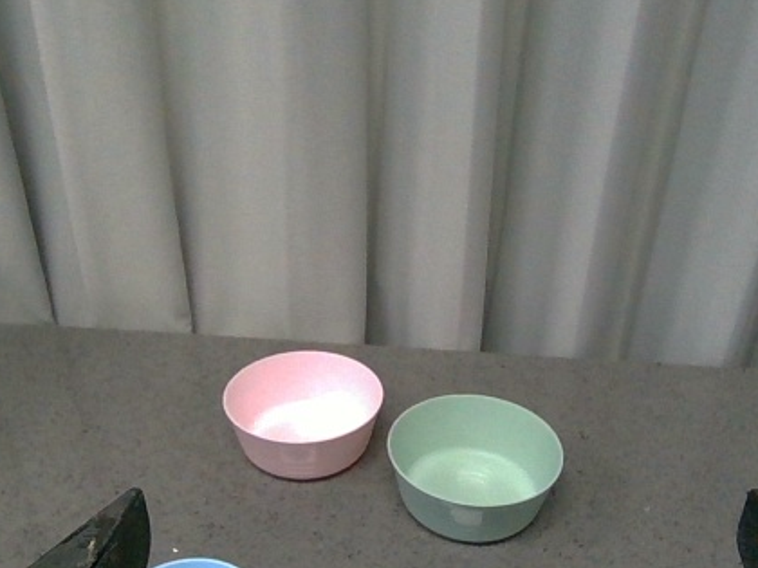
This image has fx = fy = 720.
**Question:** Moving the round pale green plastic bowl at (x=475, y=460) toward the round pink plastic bowl at (x=304, y=410): is that a move to the left or to the right in this view?
**Answer:** left

**Question:** Is the round pale green plastic bowl at (x=475, y=460) over 20 cm across?
**Answer:** No.

**Question:** With the gripper camera view in mind, would the round pink plastic bowl at (x=304, y=410) be narrower than 20 cm?
**Answer:** Yes.

